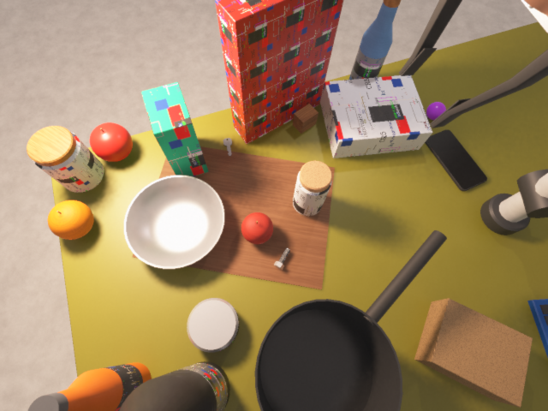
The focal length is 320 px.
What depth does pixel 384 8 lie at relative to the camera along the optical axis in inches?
22.84

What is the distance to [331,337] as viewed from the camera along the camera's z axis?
55.6 centimetres

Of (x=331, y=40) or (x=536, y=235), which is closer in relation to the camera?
(x=331, y=40)

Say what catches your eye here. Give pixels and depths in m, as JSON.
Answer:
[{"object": "ball", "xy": [435, 110], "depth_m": 0.713}, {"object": "block", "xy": [305, 118], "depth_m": 0.688}, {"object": "can", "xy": [212, 324], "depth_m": 0.530}, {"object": "jar", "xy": [65, 158], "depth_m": 0.556}]

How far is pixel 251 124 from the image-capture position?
0.654 meters

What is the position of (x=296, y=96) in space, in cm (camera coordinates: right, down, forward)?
(4.7, -22.6, 66.7)

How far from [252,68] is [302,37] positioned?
10.1 cm

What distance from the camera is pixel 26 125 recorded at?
1.545m

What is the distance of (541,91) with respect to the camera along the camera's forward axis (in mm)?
787

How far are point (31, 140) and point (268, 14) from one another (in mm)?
454

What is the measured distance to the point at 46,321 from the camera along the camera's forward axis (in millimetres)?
1214

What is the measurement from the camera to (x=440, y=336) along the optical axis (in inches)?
20.00

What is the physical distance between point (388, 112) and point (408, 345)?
0.450 meters

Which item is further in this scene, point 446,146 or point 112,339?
point 446,146

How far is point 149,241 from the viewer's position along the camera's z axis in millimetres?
604

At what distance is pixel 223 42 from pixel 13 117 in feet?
5.222

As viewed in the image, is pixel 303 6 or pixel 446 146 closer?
pixel 303 6

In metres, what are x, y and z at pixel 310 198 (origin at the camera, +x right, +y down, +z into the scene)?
(0.063, -0.013, 0.559)
